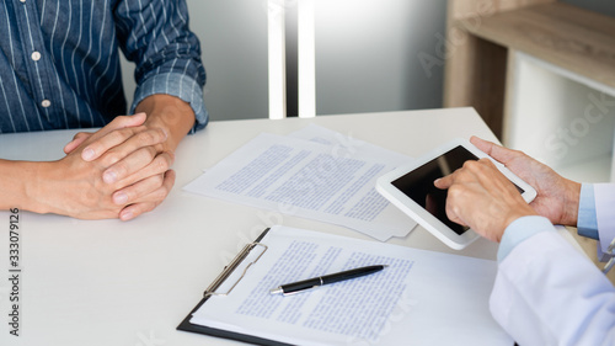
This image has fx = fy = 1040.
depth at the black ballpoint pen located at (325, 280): 1.03 metres
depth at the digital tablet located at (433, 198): 1.10 metres
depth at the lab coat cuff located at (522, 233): 0.99 metres
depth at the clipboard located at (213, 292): 1.02 metres
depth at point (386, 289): 1.02 metres
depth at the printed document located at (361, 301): 1.01 metres
